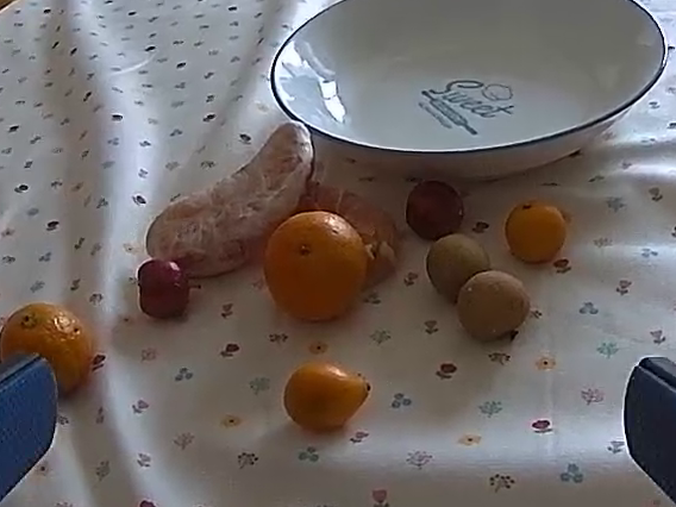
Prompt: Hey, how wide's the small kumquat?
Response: 1.0 inches

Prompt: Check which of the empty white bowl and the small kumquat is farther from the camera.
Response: The empty white bowl

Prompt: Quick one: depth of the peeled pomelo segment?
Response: 15.6 inches

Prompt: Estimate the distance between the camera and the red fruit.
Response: 14.7 inches

